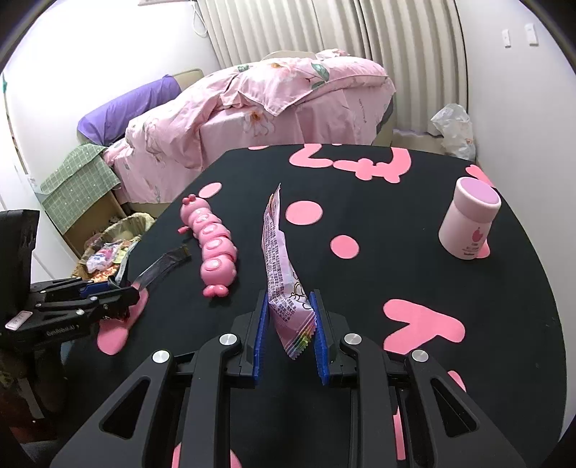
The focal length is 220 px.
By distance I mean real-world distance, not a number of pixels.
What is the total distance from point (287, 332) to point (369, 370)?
0.178 ft

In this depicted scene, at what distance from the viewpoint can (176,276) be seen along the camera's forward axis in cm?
20.8

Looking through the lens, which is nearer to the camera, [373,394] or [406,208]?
[373,394]

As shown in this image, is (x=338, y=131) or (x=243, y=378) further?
(x=338, y=131)

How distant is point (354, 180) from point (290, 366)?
0.24m

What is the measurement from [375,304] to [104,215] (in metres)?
2.22

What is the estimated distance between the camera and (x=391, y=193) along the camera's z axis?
0.841 feet

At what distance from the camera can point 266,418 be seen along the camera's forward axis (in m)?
0.11

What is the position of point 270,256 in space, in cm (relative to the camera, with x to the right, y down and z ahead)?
(-1.1, 0.9, 12.8)

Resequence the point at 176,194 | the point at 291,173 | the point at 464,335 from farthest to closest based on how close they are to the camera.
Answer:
the point at 176,194, the point at 291,173, the point at 464,335

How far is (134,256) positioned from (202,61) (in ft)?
9.68

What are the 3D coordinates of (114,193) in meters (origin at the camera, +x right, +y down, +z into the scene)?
(-1.478, -0.412, 1.427)

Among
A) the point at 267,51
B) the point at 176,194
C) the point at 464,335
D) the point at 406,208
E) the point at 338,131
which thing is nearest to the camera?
the point at 464,335

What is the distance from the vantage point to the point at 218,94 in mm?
555

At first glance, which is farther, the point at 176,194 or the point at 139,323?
the point at 176,194

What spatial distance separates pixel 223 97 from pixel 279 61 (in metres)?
0.21

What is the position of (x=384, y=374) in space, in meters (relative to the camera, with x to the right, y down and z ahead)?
(0.031, 0.043, 0.058)

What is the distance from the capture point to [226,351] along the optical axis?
0.232 ft

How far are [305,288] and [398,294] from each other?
0.254 feet

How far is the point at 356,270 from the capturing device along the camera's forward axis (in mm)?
185

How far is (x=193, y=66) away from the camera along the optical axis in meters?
1.86

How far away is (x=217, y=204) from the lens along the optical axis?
0.966ft

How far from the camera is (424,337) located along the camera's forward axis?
129mm
